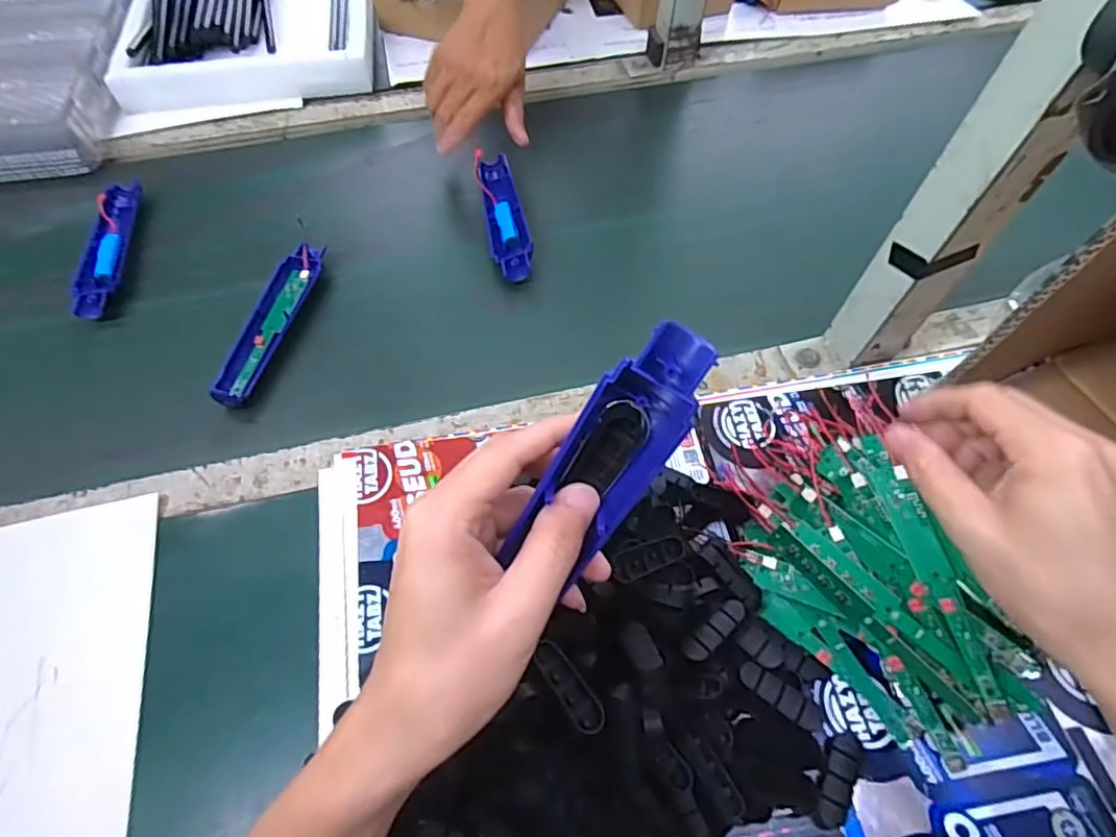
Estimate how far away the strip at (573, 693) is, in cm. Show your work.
Endpoints: (541, 641), (599, 732)
True span ≈ 5.5 cm
Span in the image = √((599 − 541)² + (732 − 641)²) = 108 px
Focal length ≈ 620 px
Distance = focal length × true span / span in the image = 620 × 5.5 / 108 = 31.6 cm
